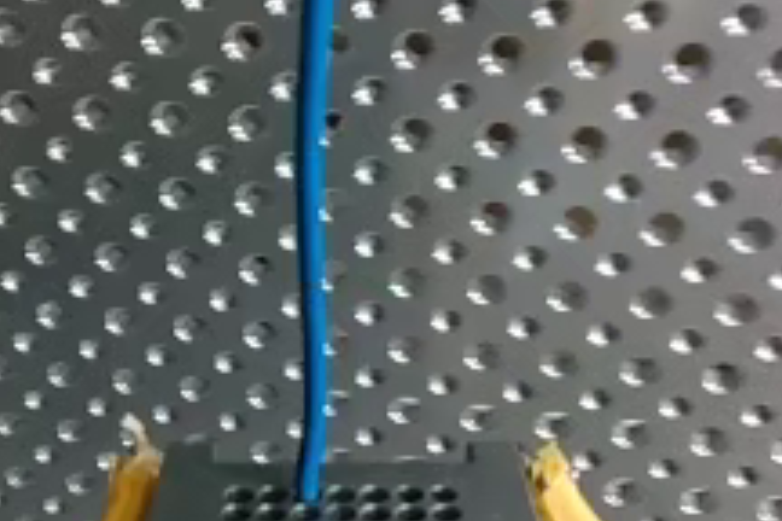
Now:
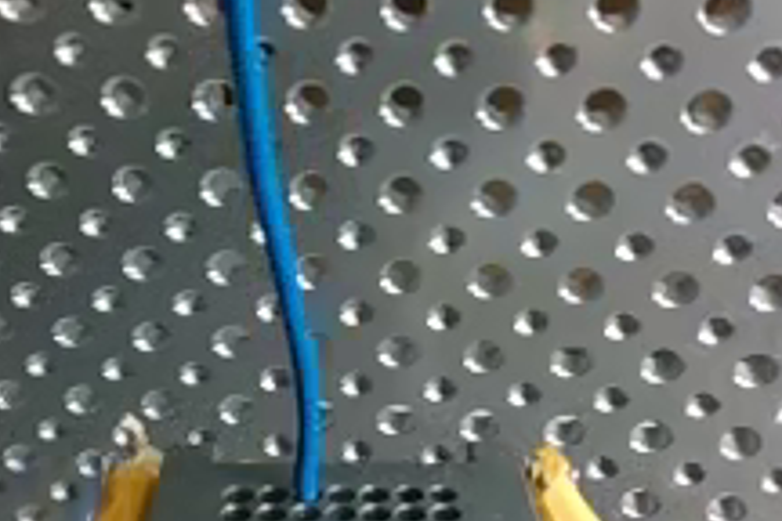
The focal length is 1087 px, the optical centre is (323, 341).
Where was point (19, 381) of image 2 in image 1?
[140, 370]
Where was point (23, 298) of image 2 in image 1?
[146, 296]
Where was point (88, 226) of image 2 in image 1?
[209, 234]
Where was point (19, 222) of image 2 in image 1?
[148, 229]
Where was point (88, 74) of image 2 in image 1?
[220, 103]
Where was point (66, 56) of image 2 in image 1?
[201, 86]
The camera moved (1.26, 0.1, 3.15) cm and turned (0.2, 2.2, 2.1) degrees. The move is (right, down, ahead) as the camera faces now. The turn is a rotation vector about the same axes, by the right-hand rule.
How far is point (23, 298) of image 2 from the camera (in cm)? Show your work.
Match in image 1: (146, 296)
Lens distortion: small
Corrected for the turn = (146, 296) rotated by (-0.2, -2.2, -2.1) degrees = (101, 307)
Disparity in x = 101 - 23 = 78 px
Pixels from centre = 101 - 323 = -222 px
Depth = (focal length * move right - pixels from centre * move ahead) / disparity = (1087 * 1.26 - (-222) * 3.15) / 78 = (1369.62 - (-699.3)) / 78 = 2068.92 / 78 = 26.5 cm
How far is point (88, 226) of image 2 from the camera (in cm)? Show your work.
Match in image 1: (209, 234)
Lens distortion: small
Corrected for the turn = (209, 234) rotated by (-0.2, -2.2, -2.1) degrees = (163, 242)
Disparity in x = 163 - 88 = 75 px
Pixels from centre = 163 - 323 = -160 px
Depth = (focal length * move right - pixels from centre * move ahead) / disparity = (1087 * 1.26 - (-160) * 3.15) / 75 = (1369.62 - (-504)) / 75 = 1873.62 / 75 = 25.0 cm
